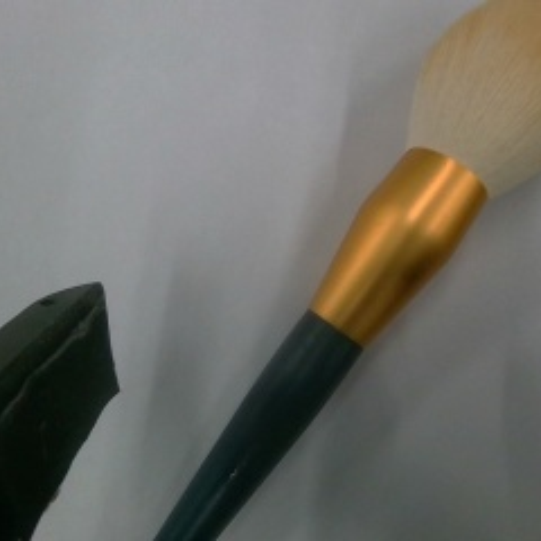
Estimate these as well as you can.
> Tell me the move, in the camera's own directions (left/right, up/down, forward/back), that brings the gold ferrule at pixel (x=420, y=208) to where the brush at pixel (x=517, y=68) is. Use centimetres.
right: 2.0 centimeters; up: 3.0 centimeters; back: 0.4 centimeters
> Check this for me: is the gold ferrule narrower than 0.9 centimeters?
no
